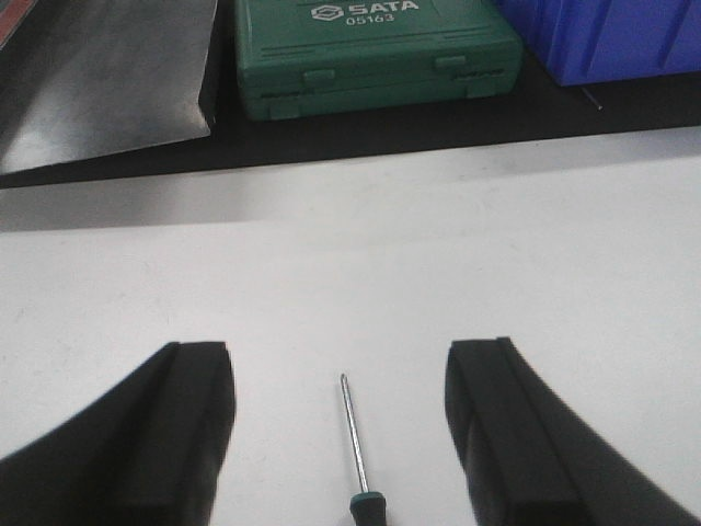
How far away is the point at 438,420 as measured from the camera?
439 millimetres

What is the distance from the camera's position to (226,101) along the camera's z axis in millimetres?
693

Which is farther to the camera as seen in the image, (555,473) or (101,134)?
(101,134)

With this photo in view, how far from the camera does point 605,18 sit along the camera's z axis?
63.7 cm

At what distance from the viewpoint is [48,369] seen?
0.486 meters

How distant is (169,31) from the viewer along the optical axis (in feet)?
2.618

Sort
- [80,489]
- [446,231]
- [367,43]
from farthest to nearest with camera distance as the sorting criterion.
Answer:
[367,43]
[446,231]
[80,489]

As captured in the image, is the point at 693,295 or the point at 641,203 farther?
the point at 641,203

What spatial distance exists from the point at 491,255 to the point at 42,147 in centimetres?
51.0

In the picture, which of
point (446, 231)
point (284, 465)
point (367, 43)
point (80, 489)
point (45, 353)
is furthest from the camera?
point (367, 43)

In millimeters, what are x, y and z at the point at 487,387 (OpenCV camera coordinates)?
(26, 26, 94)

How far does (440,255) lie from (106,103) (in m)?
0.442

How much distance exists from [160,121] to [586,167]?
1.636 feet

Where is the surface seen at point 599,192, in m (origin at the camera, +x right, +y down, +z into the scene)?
(0.299, -0.054, 0.622)

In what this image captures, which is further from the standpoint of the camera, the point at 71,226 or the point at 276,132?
the point at 276,132

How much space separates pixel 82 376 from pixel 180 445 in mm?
453

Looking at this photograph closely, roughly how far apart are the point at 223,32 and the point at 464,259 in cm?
44.6

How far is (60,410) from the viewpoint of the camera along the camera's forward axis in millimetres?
457

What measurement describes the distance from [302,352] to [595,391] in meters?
0.249

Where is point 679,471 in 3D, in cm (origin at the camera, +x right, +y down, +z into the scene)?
(25.4, 17.3, 40.3)

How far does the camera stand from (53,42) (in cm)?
82.9

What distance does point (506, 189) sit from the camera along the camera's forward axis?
0.632 metres

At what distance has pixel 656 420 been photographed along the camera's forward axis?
17.01 inches
